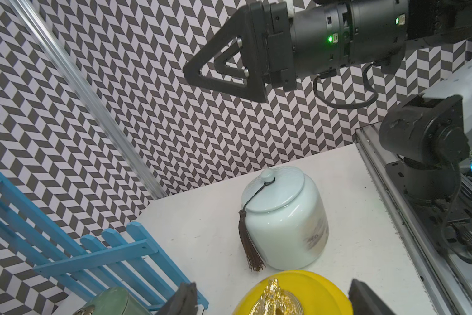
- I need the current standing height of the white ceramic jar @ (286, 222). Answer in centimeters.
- The white ceramic jar @ (286, 222) rises 12.1 cm from the work surface.
